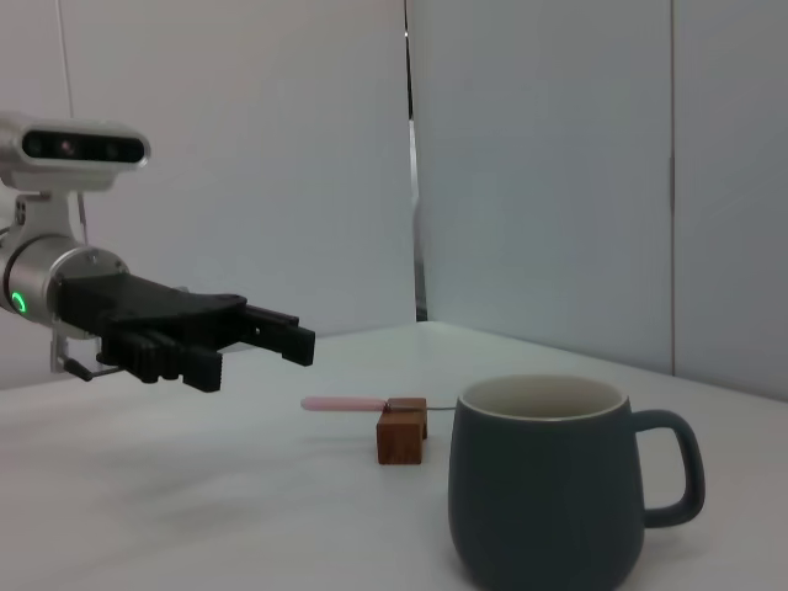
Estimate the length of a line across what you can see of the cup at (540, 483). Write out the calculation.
Real size: about 12.6 cm
Edge pixels: (450, 483), (703, 483)
Apparent size = 703 - 450 = 253 px
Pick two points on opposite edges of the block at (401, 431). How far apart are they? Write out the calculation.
Real size: about 3.5 cm
Edge pixels: (377, 431), (426, 431)
Apparent size = 426 - 377 = 49 px
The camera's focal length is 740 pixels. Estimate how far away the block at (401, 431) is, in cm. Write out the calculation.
Depth = focal length * real size / apparent size = 740 * 3.5 / 49 = 52.9 cm
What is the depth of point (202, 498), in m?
0.479
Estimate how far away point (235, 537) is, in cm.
42.2
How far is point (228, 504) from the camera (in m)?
0.467
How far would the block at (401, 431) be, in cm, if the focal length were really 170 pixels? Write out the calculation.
Depth = focal length * real size / apparent size = 170 * 3.5 / 49 = 12.1 cm
